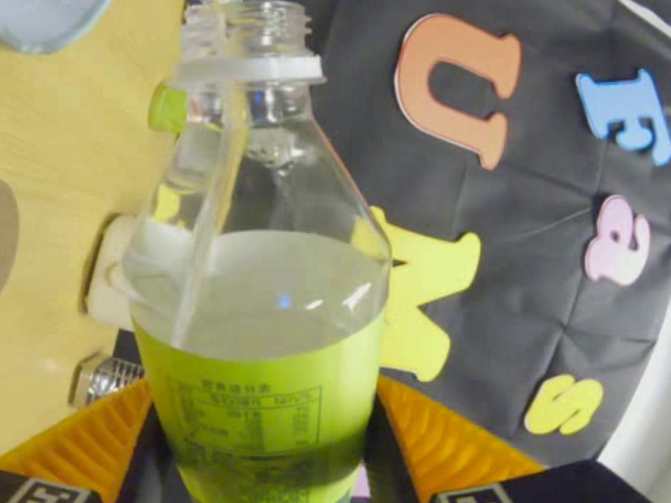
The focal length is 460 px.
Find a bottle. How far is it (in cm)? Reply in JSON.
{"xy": [257, 260], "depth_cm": 8.7}
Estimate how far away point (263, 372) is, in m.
0.08
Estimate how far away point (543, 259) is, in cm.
84.4
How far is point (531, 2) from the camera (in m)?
0.82
